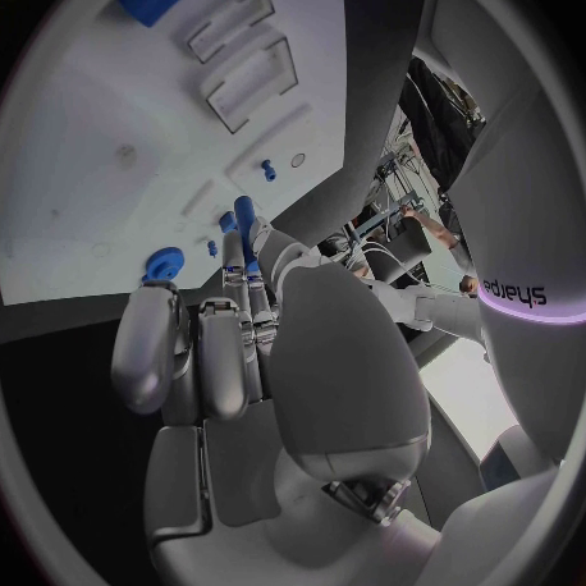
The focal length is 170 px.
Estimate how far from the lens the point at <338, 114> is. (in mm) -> That's 176 millimetres.
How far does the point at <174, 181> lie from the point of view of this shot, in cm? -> Its depth is about 13.6 centimetres.
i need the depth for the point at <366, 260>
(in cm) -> 140.2 centimetres, roughly.
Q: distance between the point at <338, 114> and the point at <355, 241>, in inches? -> Roughly 47.6 inches.
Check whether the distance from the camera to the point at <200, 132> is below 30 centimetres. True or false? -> True.
